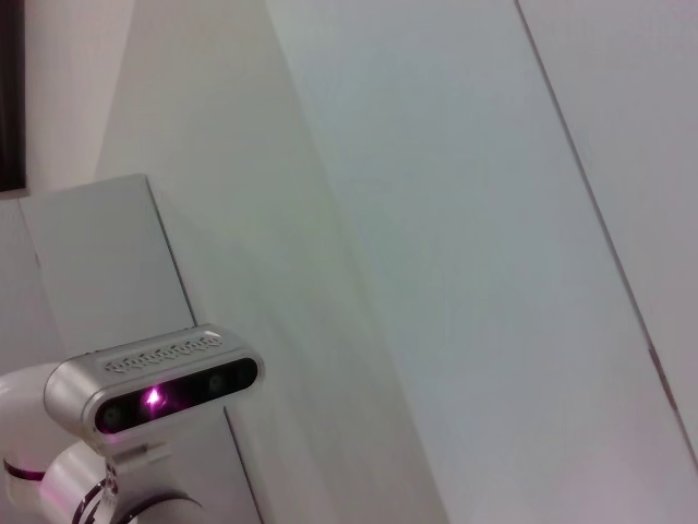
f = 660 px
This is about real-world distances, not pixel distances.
- range pixel <599, 394> to pixel <84, 94>: 227cm
- pixel <404, 138> observed depth: 66cm
- camera range to pixel <84, 94>: 235cm
- line length pixel <77, 143> to pixel <348, 93>: 221cm
- line length pixel <637, 165> to pixel <108, 96>: 200cm
- pixel <599, 394> range from camera: 53cm
